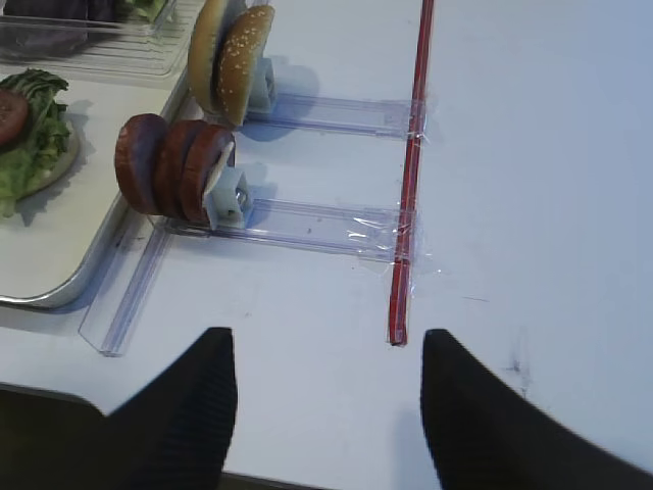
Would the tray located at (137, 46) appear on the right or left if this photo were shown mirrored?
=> right
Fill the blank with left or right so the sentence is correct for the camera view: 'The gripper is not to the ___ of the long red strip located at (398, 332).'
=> right
